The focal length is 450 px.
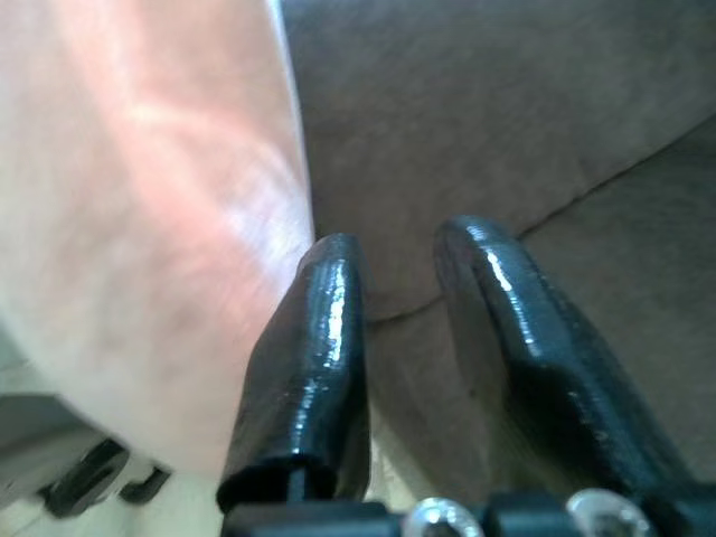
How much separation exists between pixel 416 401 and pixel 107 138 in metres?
0.33

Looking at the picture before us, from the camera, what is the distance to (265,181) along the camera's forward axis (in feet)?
0.50

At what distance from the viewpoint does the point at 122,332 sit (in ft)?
0.47

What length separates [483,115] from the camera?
31.5 cm

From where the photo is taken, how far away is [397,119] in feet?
1.01

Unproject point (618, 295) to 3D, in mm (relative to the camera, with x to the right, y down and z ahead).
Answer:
(207, 31, 354)

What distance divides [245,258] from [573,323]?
0.321ft

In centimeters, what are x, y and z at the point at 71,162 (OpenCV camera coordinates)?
(-8.6, -2.8, 13.4)

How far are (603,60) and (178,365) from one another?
365mm

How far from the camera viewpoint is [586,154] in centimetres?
33.9

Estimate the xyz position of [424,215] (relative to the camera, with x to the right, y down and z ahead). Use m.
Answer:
(0.045, -0.028, 0.304)

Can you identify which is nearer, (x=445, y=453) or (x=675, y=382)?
(x=675, y=382)

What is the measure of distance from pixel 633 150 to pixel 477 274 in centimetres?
36.3

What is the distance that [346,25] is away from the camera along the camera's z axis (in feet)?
1.11

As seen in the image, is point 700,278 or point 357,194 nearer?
point 357,194

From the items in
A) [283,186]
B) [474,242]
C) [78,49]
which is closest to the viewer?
[474,242]

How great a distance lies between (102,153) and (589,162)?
13.03 inches

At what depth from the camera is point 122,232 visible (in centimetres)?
13.4

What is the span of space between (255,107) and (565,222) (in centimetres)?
28.1

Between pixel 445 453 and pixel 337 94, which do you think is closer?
pixel 337 94

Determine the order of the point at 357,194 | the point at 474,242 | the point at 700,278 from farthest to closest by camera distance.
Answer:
1. the point at 700,278
2. the point at 357,194
3. the point at 474,242

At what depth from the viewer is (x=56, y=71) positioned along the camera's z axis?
0.13 meters

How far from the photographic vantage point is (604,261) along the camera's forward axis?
14.61 inches
